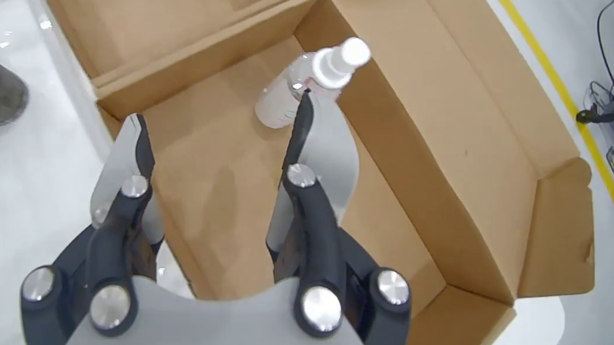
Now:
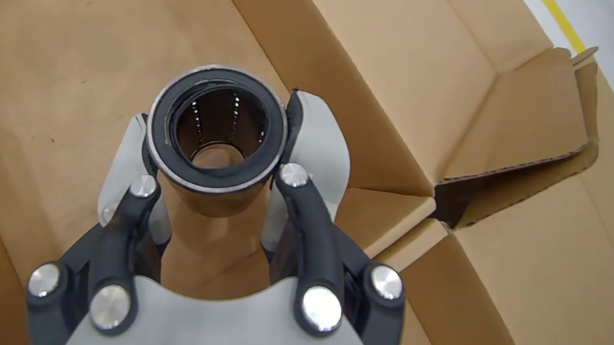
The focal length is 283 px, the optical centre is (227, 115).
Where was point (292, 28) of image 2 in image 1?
out of view
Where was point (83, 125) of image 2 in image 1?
out of view
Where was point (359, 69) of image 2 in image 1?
out of view
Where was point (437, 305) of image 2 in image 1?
hidden
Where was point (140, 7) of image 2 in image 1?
out of view
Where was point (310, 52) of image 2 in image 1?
out of view
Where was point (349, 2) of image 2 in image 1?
out of view
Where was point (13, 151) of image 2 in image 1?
out of view
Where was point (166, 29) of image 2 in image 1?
out of view
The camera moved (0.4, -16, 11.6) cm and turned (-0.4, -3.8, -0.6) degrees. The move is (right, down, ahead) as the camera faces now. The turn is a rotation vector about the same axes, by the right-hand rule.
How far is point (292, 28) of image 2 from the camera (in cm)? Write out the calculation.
In image 1: out of view, so can't triangulate
Depth ≈ 16.5 cm
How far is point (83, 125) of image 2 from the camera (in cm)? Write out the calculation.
In image 1: out of view, so can't triangulate
Depth ≈ 18.2 cm
